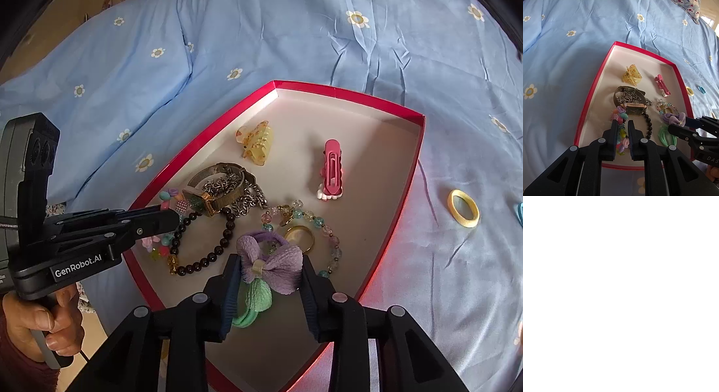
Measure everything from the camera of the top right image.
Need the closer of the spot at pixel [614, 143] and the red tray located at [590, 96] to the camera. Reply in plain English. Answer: When the spot at pixel [614, 143] and the red tray located at [590, 96] are compared by distance to the camera, the closer is the spot at pixel [614, 143].
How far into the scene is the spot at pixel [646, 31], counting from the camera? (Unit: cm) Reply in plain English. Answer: From the viewpoint of this photo, the spot at pixel [646, 31] is 35.4 centimetres away.
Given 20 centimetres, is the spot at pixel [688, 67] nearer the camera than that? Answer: No
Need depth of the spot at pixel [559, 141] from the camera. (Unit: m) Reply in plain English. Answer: The range from the camera to the spot at pixel [559, 141] is 0.115 metres.
